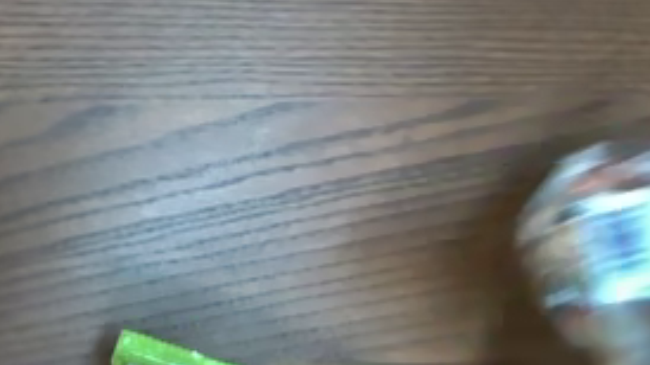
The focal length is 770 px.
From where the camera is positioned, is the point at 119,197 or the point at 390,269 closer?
the point at 119,197

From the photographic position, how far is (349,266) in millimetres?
363

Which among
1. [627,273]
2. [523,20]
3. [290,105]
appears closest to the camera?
[627,273]

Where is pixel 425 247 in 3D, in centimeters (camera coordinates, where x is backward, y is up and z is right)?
(-37.6, -3.2, 4.8)

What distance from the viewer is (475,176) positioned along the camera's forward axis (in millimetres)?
388

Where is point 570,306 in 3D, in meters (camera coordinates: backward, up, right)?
(-0.308, -0.049, 0.096)

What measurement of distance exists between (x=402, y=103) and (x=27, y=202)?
0.180 metres

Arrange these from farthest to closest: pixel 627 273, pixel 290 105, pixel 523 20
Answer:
1. pixel 523 20
2. pixel 290 105
3. pixel 627 273

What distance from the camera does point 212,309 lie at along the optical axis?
1.118ft

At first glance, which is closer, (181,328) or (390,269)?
(181,328)

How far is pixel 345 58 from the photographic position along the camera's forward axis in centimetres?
37.2

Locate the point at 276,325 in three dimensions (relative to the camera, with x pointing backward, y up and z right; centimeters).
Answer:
(-34.9, -6.6, -2.3)

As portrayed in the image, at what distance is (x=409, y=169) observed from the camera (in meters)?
0.377

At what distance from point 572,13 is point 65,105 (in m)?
0.262

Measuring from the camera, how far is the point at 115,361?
0.973 feet

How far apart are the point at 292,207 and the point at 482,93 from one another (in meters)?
0.115

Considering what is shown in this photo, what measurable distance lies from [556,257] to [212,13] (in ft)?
0.603

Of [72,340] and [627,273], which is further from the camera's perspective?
[72,340]

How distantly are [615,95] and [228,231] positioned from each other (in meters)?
0.220

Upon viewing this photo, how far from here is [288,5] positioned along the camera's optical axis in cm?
36.5

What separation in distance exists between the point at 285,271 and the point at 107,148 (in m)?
0.097

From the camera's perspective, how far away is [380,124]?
1.229 ft

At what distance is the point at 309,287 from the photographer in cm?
35.6
